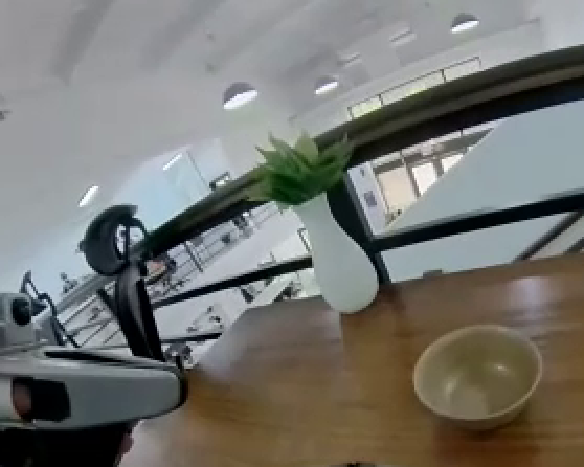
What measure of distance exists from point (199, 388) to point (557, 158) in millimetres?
2056

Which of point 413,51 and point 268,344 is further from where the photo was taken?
point 413,51

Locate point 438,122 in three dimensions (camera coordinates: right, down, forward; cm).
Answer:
(23.0, -19.1, 48.8)

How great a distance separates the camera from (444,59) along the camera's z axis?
18.297 feet

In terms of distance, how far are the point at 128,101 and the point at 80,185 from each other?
144.2 centimetres

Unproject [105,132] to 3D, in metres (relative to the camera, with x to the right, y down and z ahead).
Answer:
(-2.854, -1.611, 4.793)

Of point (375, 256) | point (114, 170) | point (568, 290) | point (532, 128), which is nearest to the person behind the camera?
point (568, 290)

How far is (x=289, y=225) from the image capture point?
21.485 ft

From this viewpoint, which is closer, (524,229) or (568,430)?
(568,430)

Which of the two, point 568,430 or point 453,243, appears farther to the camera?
point 453,243

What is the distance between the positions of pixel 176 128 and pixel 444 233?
5818 mm

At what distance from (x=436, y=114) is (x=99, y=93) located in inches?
213.23

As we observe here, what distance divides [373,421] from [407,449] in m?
0.058

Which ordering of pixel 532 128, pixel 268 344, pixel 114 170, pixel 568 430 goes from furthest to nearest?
pixel 114 170 → pixel 532 128 → pixel 268 344 → pixel 568 430

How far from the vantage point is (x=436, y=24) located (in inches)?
207.16

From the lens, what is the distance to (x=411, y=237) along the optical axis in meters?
0.604

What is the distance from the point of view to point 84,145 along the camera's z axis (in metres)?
4.594

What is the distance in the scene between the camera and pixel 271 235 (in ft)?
20.558

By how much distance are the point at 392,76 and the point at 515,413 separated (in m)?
7.120

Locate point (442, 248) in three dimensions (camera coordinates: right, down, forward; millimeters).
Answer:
(1044, 71, 2067)

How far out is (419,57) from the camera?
576.5 centimetres

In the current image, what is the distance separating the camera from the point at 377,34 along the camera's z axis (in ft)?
18.660

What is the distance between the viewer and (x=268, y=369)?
0.503 m
